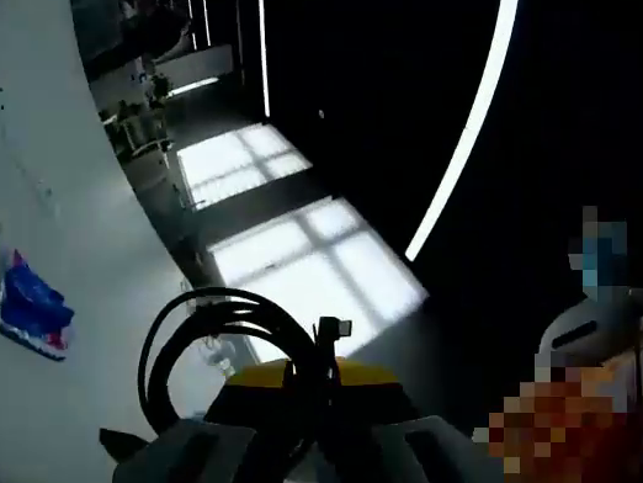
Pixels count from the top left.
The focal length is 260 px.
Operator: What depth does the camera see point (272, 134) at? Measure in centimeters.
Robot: Roughly 416.6cm.
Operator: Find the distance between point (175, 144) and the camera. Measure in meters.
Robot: Roughly 3.788m.
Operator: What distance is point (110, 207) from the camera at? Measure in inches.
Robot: Roughly 22.4in.
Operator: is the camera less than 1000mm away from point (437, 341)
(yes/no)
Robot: No.
